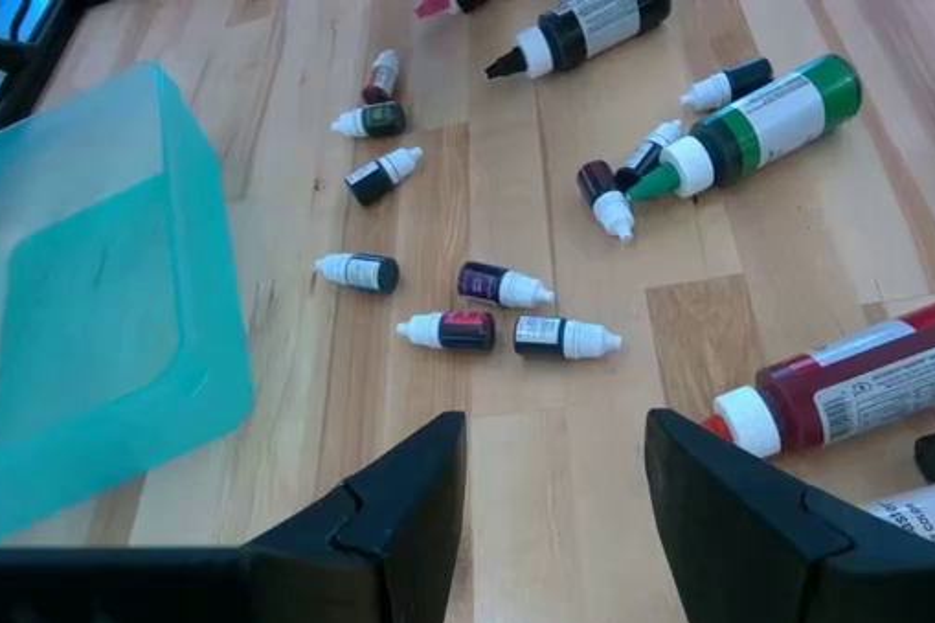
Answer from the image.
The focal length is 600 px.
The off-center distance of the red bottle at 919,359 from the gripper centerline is 14cm to the right.
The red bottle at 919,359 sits 21cm from the camera.
